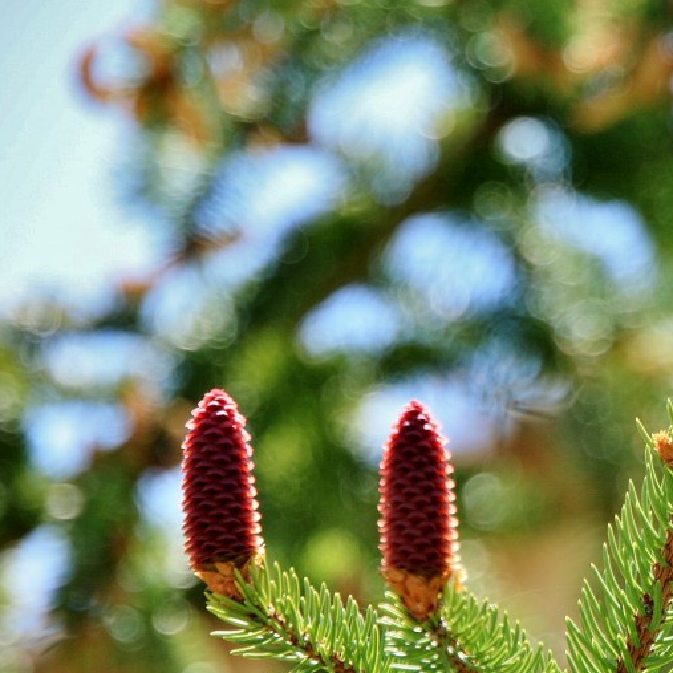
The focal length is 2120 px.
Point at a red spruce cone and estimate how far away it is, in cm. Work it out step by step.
Location: (418, 513)
Opposite edges: (416, 401), (421, 619)
Apparent span = √((421 - 416)² + (619 - 401)²) = 218 px
Physical span ≈ 4.3 cm
Depth = focal length × physical span / apparent span = 2120 × 4.3 / 218 = 41.8 cm
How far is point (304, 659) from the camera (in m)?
0.448
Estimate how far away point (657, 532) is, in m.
0.456
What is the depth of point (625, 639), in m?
0.458
